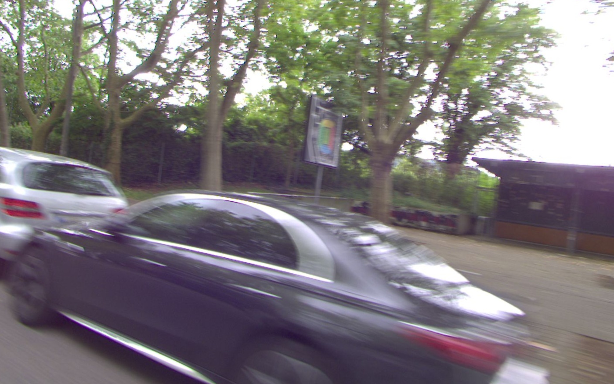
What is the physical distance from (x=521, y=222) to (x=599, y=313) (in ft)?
41.3

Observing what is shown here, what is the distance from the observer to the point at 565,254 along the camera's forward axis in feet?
51.4

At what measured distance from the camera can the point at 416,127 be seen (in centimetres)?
1261

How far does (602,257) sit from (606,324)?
38.4 feet

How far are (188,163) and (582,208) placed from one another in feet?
64.2

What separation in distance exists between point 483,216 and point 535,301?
48.7ft

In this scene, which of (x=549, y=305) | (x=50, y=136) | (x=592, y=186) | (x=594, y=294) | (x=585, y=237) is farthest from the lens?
(x=50, y=136)

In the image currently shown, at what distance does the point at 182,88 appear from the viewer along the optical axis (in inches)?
1144

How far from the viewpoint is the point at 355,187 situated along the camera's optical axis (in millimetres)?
22747

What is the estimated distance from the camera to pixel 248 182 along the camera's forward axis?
24.5 m

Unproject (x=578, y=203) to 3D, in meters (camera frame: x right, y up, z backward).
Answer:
(11.25, -0.45, -17.73)

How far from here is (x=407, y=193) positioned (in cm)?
2270

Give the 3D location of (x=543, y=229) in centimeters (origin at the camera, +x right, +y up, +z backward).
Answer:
(1016, -154, -1840)

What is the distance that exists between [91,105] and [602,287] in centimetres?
2651

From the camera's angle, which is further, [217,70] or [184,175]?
[184,175]

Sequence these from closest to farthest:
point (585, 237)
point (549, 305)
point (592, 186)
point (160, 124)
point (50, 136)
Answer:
1. point (549, 305)
2. point (592, 186)
3. point (585, 237)
4. point (160, 124)
5. point (50, 136)

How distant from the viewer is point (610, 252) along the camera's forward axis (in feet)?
56.0

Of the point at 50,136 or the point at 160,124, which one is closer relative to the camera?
the point at 160,124

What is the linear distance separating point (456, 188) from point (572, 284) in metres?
12.2

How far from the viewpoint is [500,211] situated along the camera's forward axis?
19.4 meters

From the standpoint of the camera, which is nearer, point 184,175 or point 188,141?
point 184,175

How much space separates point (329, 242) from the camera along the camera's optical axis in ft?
8.93

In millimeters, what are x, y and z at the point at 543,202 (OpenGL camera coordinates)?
(10169, -430, -18426)
